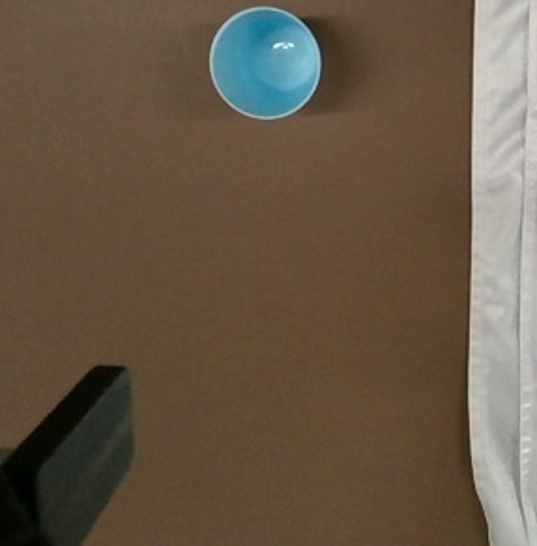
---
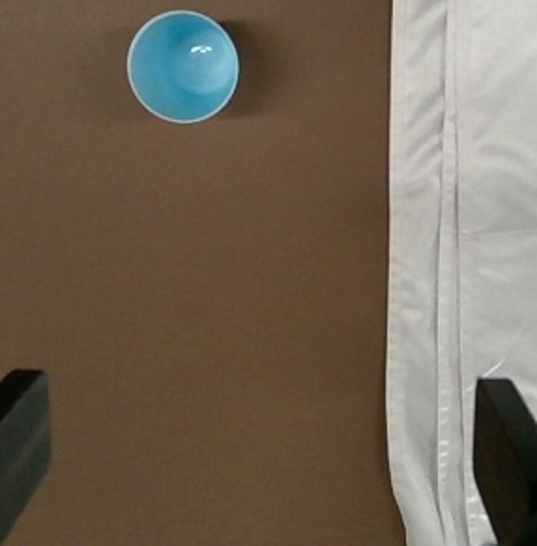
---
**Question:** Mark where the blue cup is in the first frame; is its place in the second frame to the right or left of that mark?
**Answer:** left

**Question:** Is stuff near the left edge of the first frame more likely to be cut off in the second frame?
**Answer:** yes

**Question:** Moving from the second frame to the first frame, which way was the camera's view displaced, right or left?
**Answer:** left

